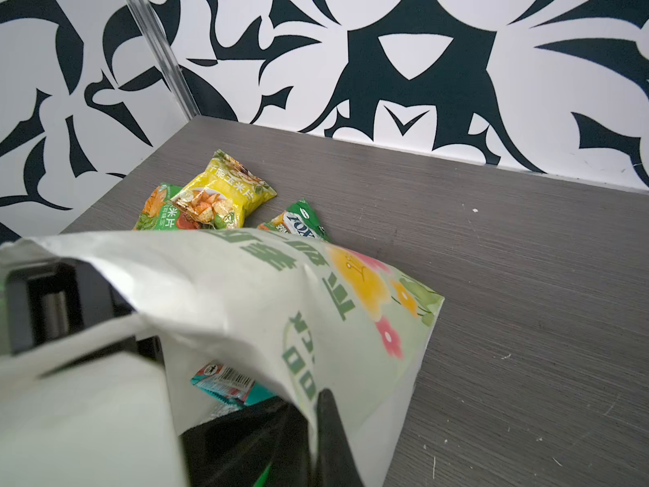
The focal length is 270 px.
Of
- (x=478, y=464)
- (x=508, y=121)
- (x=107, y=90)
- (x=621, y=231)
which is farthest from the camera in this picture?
(x=107, y=90)

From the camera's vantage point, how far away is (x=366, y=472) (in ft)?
0.565

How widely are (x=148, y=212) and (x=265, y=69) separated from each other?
14.64 inches

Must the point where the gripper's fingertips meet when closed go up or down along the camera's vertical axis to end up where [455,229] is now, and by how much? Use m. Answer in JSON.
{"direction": "up", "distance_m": 0.071}

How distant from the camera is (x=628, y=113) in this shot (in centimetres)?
38.6

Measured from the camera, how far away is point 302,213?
443mm

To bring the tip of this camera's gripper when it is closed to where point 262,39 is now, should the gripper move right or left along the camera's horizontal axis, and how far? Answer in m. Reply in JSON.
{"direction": "left", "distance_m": 0.124}

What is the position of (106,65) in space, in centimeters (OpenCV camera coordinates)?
(-47.5, -36.5, 59.4)

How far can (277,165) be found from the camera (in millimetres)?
565

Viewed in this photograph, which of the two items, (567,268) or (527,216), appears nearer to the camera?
(567,268)

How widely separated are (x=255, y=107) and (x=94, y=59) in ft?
1.095

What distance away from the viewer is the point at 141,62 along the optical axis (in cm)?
65.2

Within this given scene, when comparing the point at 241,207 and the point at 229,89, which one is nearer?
the point at 241,207

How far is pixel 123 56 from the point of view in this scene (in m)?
0.616

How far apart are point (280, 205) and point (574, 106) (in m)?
0.475

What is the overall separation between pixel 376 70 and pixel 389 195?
0.217 meters

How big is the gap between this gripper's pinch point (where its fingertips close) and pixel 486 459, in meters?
0.264

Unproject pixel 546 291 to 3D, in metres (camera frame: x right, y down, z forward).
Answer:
(0.277, 0.056, 0.341)

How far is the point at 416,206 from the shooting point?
0.451 m

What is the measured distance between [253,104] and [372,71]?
0.316 metres

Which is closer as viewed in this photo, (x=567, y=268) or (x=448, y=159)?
(x=567, y=268)

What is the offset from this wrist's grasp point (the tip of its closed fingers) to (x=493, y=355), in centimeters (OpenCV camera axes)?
(19.1, 6.7, 21.3)

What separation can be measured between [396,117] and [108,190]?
2.243 feet

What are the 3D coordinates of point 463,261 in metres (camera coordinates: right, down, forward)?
(0.194, 0.024, 0.380)

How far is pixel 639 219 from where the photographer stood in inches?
15.12

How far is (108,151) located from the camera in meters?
0.637

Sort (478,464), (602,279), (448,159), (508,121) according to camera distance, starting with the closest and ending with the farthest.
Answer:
(478,464)
(602,279)
(508,121)
(448,159)
